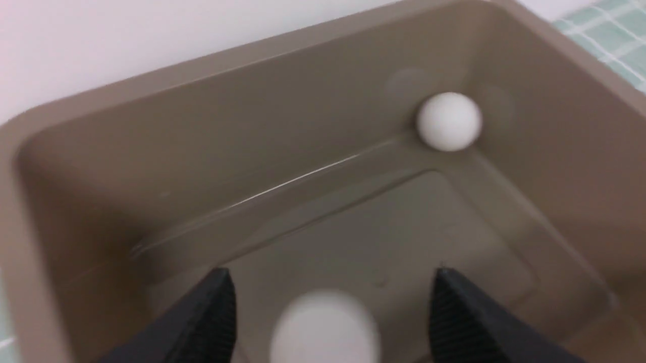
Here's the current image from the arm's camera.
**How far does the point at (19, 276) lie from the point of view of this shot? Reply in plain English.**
The point at (19, 276) sits 16.5 centimeters from the camera.

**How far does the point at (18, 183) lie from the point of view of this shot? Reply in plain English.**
The point at (18, 183) sits 18.7 centimeters from the camera.

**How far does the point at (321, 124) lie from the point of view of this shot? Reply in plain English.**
The point at (321, 124) sits 27.9 centimeters from the camera.

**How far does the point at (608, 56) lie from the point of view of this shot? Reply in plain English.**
The point at (608, 56) sits 43.5 centimeters from the camera.

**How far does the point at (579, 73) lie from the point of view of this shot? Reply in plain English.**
The point at (579, 73) sits 26.4 centimeters from the camera.

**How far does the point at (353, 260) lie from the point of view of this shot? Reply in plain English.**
The point at (353, 260) sits 28.1 centimeters from the camera.

